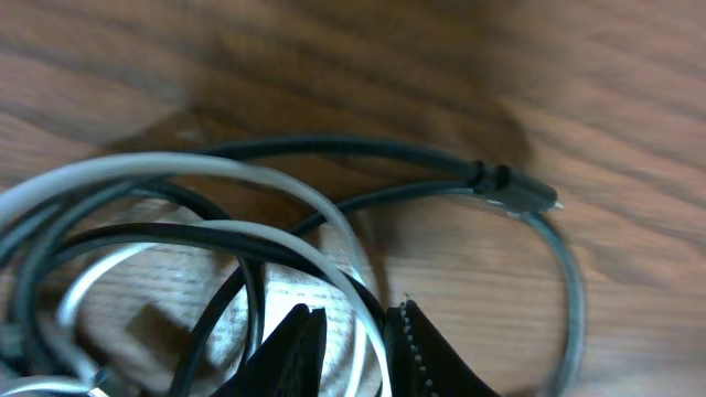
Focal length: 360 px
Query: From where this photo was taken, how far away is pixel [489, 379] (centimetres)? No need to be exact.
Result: 13
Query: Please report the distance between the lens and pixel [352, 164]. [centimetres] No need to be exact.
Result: 10
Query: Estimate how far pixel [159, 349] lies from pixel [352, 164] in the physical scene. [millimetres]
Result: 79
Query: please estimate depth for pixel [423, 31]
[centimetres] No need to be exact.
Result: 9
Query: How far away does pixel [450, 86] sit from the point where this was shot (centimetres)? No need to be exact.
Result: 10
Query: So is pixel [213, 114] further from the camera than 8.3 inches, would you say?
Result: no
